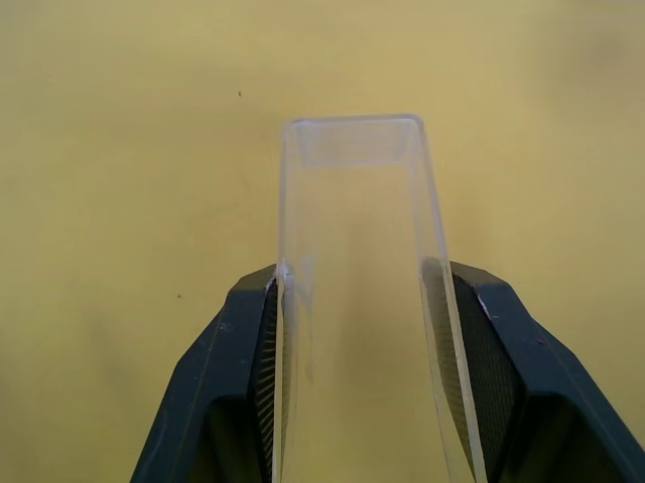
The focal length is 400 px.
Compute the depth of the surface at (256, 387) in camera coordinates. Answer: 6.1 centimetres from the camera.
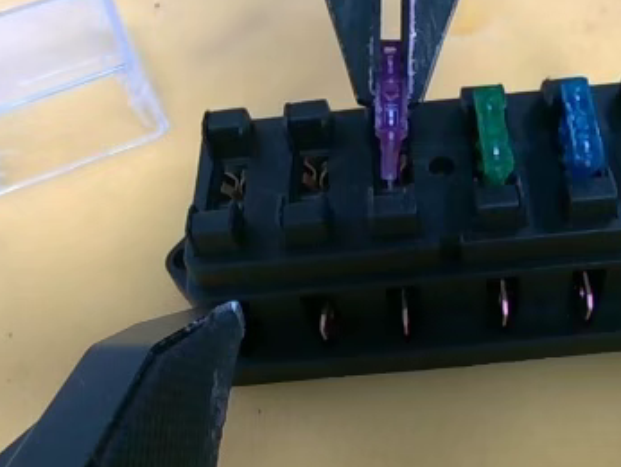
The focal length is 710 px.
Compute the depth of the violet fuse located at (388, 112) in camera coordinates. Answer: 12.6 centimetres from the camera.
